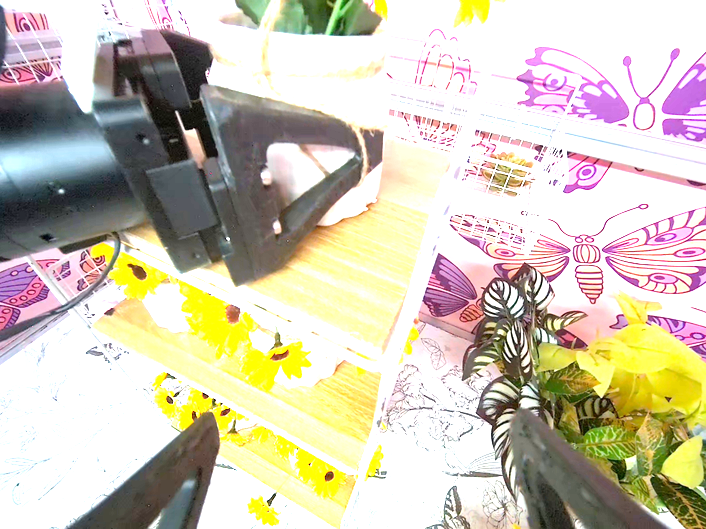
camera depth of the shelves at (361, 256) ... 15 centimeters
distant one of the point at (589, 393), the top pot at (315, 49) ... the point at (589, 393)
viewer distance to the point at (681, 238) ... 38 centimeters
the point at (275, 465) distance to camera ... 43 centimeters
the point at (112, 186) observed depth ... 11 centimeters
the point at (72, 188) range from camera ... 11 centimeters
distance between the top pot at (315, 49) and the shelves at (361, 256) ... 8 centimeters
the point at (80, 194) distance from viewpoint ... 11 centimeters
